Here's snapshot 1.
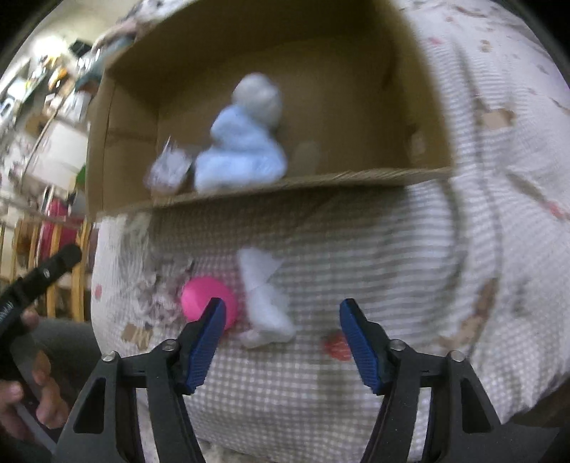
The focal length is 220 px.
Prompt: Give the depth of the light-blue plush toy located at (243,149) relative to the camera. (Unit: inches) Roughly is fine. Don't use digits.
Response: Six inches

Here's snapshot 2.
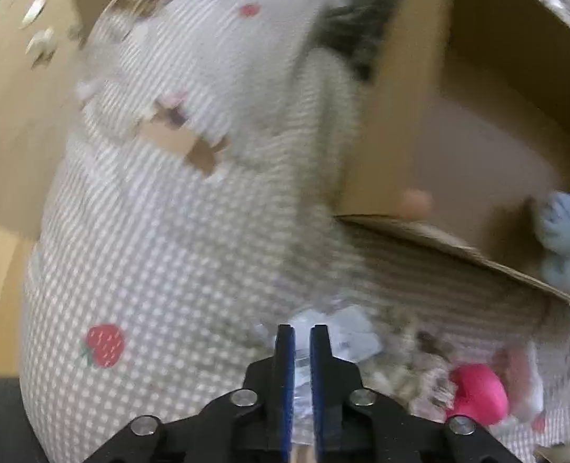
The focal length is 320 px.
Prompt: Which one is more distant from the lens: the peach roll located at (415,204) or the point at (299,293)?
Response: The peach roll located at (415,204)

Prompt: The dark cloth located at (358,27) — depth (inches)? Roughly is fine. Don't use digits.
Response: Nine inches

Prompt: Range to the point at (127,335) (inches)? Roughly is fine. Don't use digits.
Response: Six inches

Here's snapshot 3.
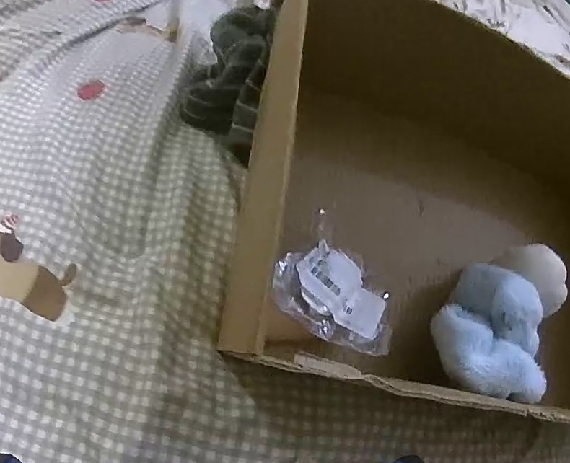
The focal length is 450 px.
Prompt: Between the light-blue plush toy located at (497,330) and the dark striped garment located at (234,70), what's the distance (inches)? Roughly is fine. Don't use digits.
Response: Nine inches

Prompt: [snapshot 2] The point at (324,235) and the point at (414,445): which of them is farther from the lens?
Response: The point at (324,235)

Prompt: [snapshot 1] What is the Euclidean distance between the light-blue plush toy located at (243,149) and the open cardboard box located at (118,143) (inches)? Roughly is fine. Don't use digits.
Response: Seven inches

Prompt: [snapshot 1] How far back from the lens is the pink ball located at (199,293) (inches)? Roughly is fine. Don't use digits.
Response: Six inches

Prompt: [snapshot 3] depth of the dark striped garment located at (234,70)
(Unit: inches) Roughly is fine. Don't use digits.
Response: Eleven inches

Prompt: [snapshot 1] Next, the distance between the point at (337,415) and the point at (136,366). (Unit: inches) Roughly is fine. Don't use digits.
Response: Five inches

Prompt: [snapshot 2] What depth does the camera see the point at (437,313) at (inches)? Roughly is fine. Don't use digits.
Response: Seven inches

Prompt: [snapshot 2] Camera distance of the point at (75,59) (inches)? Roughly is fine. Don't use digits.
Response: Thirty-one inches

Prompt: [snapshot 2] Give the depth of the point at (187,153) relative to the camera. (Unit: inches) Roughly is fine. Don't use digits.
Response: Eight inches

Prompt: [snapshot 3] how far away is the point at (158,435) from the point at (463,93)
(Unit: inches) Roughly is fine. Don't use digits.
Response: Ten inches

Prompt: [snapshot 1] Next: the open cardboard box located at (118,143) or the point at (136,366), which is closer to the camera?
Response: The point at (136,366)

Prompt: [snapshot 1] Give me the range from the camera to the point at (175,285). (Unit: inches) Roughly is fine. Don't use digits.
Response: Seven inches

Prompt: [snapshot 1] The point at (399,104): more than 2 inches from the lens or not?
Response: Yes

